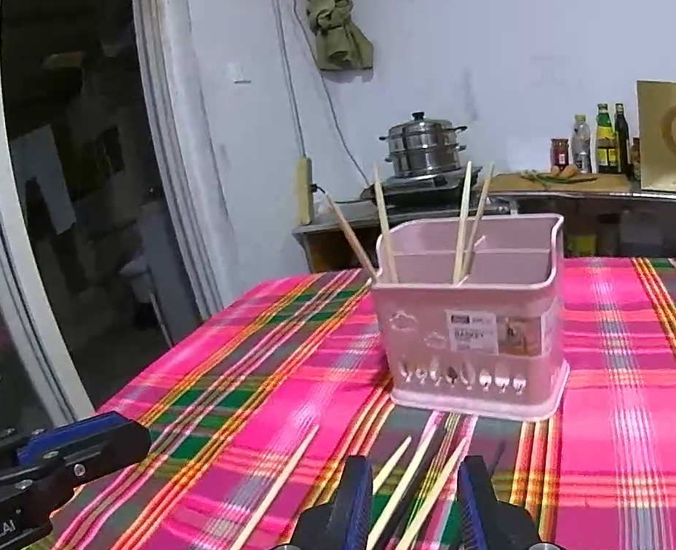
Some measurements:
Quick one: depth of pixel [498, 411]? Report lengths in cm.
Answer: Roughly 31.4 centimeters.
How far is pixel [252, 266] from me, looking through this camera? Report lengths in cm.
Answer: Close to 141.1 centimeters.
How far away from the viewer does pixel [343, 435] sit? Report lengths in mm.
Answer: I'd estimate 345 millimeters.
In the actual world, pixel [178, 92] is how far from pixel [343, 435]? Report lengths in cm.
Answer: Best guess: 123.5 centimeters.
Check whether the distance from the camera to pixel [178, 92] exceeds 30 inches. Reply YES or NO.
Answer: YES.
